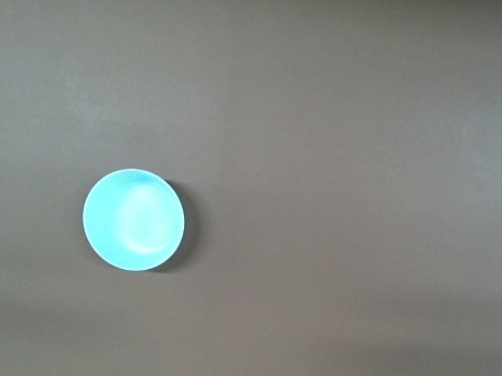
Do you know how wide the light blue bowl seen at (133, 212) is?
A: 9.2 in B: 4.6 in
B: 4.6 in
